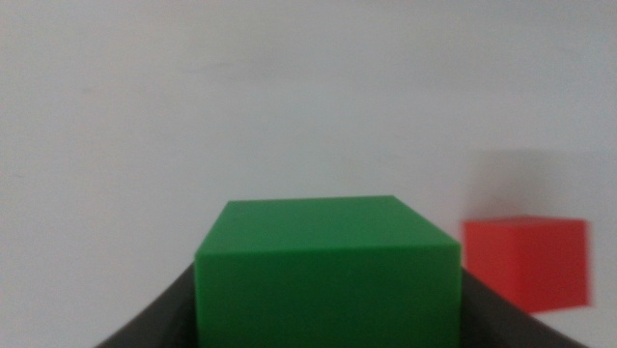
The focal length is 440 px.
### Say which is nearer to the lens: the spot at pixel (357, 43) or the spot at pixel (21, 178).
The spot at pixel (21, 178).

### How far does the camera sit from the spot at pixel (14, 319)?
About 233 mm.

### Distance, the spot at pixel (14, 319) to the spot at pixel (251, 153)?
About 154 mm.

